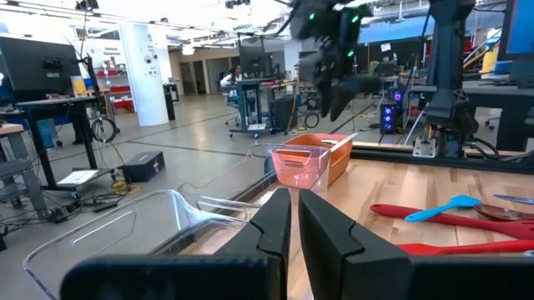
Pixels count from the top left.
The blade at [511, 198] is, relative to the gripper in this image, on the right.
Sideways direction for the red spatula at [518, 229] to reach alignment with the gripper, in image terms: left.
